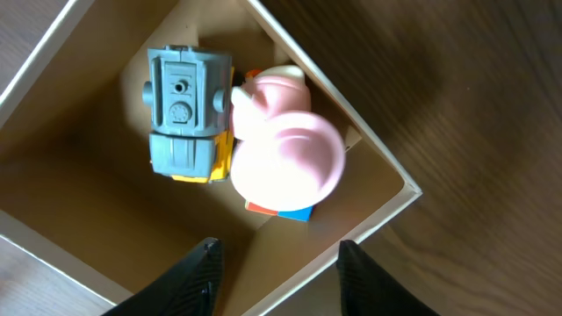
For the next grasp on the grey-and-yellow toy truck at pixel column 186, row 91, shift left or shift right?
Left.
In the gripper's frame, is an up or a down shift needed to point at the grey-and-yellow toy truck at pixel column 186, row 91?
Up.
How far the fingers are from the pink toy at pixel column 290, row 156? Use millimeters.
73 millimeters.
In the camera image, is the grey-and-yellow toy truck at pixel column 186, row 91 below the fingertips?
No.
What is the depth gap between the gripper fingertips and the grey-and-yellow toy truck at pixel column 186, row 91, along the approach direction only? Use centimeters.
9.0 centimeters.
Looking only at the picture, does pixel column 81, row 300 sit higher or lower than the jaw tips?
Lower.
